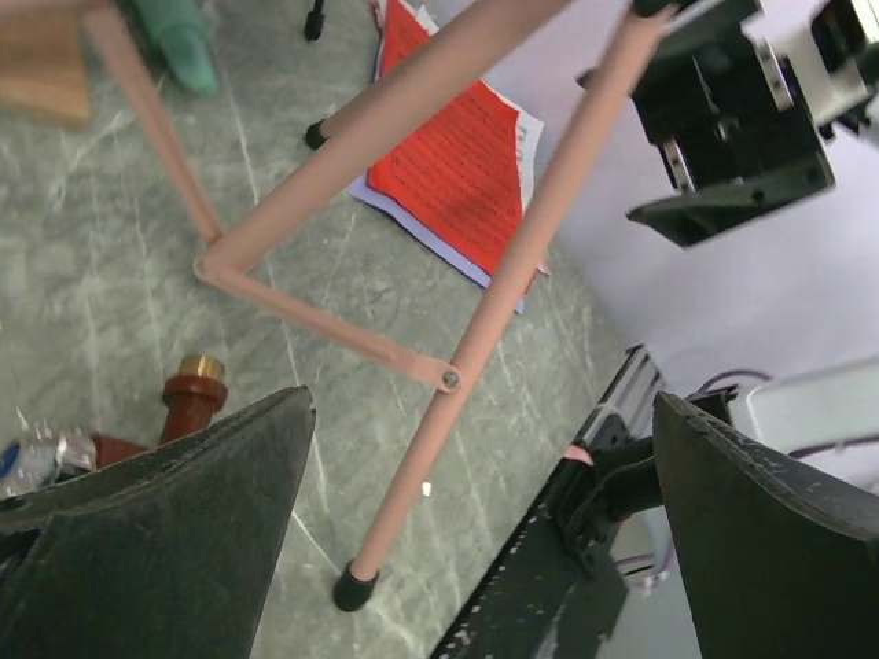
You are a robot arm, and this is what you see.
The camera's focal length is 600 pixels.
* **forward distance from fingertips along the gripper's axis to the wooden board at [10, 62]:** 19.0 centimeters
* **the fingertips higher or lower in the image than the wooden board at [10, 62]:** lower
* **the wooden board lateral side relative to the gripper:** left
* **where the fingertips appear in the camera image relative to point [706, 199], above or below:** below
